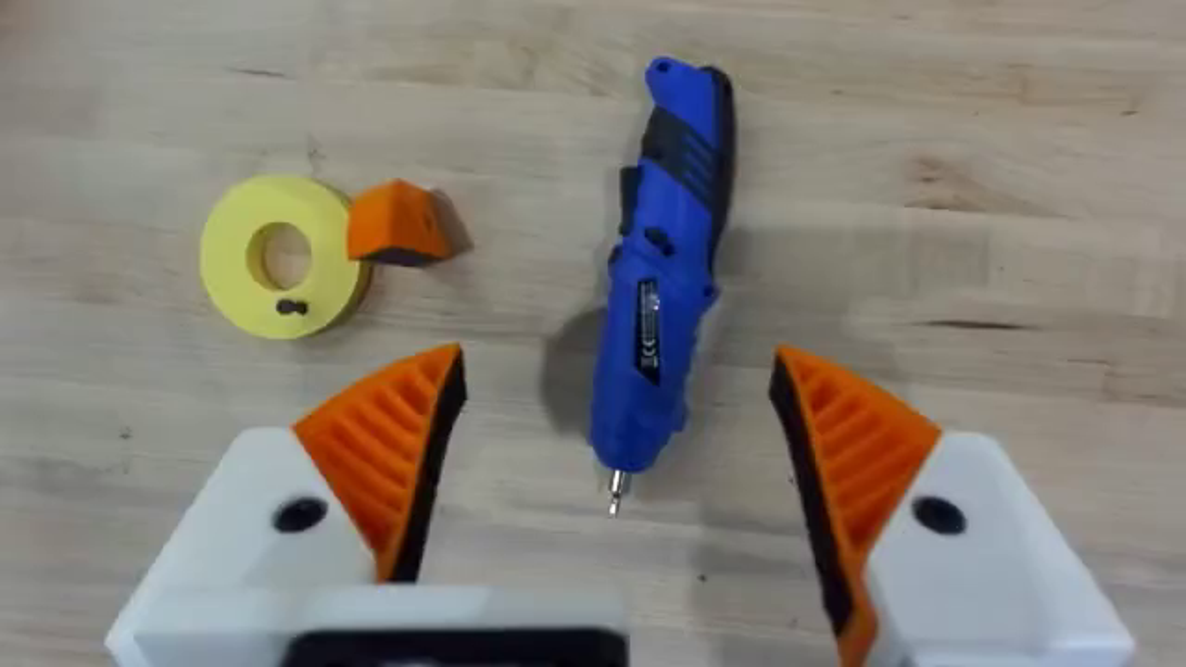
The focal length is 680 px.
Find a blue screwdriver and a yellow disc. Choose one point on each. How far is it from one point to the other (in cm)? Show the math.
Blue screwdriver: at (677, 186), depth ≈ 32.5 cm
Yellow disc: at (269, 201), depth ≈ 36.3 cm
Gap across the image ≈ 21.4 cm
Depth gap = 36.3 − 32.5 = 3.8 cm
Straight-line distance = √(gap across the image² + depth gap²) = √(21.4² + 3.8²) = 21.7 cm
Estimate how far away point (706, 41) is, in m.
0.360
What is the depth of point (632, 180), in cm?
33.5
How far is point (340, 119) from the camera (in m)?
0.374
